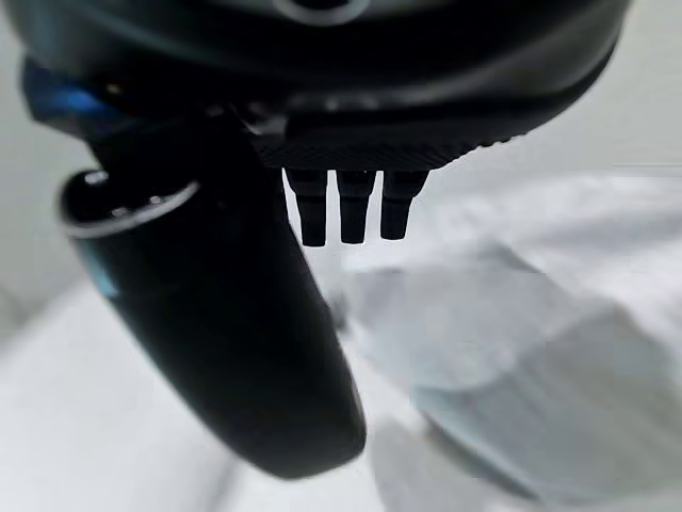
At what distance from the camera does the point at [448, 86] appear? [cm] 5.3 cm
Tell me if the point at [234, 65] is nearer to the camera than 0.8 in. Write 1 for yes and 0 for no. 0
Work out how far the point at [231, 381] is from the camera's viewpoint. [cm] 6.4 cm
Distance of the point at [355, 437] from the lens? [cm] 8.5 cm
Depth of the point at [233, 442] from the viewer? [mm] 75 mm
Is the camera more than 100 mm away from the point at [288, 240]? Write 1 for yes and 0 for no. 0
